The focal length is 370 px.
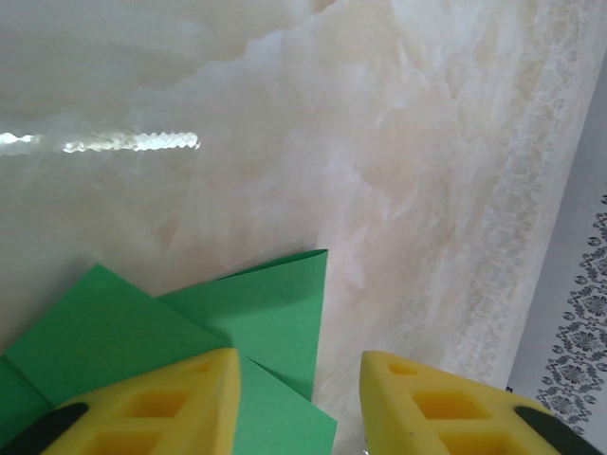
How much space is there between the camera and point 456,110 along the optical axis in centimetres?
15.9

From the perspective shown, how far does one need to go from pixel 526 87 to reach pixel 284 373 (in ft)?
0.752

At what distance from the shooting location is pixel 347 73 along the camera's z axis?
9.9cm

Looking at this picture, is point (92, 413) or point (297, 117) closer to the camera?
point (92, 413)

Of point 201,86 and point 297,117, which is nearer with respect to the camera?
point 201,86

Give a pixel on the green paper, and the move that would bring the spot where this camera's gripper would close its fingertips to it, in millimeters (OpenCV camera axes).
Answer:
(142, 327), offset (-30, -16, -24)

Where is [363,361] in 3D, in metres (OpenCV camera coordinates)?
(0.016, 0.031, 0.088)

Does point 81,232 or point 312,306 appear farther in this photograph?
point 312,306

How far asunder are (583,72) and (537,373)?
47.3 centimetres

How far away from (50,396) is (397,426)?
5.8 cm

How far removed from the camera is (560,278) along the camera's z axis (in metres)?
0.545

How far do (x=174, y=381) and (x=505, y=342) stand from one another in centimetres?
47.0

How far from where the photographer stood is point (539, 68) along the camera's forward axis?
0.237 metres

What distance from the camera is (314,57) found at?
89 millimetres

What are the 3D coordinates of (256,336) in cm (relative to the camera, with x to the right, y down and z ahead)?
(-1.0, 2.7, 9.3)

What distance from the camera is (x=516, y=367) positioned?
61.7cm

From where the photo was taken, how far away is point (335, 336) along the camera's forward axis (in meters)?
0.133

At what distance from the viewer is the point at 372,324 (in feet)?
0.501
